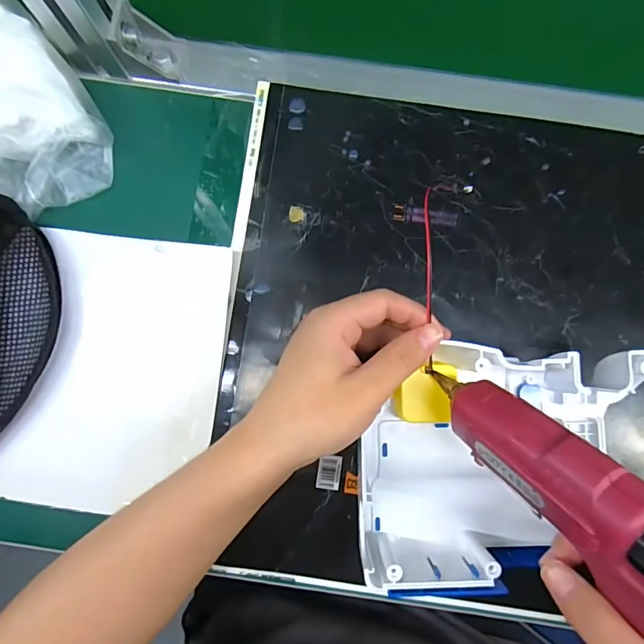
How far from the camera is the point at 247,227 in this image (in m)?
0.32

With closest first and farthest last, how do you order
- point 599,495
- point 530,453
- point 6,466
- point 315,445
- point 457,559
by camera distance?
point 599,495 < point 530,453 < point 315,445 < point 457,559 < point 6,466

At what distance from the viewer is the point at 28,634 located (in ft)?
0.78

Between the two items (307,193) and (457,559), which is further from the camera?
(307,193)

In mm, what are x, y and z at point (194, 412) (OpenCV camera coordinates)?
(-91, 65, 310)

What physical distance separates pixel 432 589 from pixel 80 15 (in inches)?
16.13

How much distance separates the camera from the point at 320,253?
32.3 cm

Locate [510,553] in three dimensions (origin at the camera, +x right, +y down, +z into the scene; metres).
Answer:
(0.124, 0.152, 0.285)

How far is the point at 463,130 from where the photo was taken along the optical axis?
1.082 feet

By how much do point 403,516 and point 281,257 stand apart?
0.657 feet

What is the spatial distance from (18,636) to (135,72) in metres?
0.37

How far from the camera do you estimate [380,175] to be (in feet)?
1.08

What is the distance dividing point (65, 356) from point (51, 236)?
88 mm

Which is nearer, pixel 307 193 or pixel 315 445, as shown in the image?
pixel 315 445

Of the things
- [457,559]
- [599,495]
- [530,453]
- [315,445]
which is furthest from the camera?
[457,559]

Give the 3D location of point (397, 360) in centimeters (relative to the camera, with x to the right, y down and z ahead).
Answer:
(4.1, 2.1, 23.7)

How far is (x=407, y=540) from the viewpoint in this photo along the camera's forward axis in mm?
292

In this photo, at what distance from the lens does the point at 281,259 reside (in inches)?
12.59

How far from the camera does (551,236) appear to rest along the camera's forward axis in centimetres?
32.7

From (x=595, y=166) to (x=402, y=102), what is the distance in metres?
0.15

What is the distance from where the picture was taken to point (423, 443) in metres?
0.29

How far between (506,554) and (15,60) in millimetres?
461

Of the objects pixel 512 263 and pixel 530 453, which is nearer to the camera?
pixel 530 453
